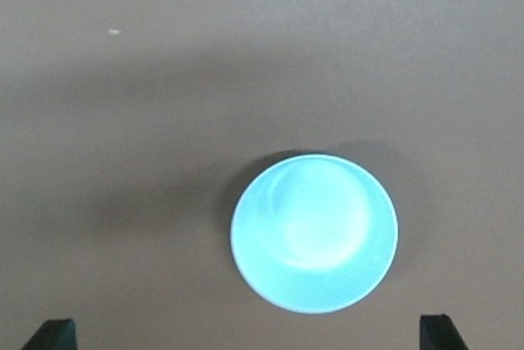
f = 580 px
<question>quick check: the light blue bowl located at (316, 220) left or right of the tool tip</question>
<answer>Right.</answer>
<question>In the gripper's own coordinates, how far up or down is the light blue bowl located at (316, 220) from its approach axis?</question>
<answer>57 millimetres down.</answer>
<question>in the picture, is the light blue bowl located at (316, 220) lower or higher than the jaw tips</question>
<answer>Higher.</answer>
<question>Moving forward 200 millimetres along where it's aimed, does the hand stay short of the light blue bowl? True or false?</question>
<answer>True.</answer>
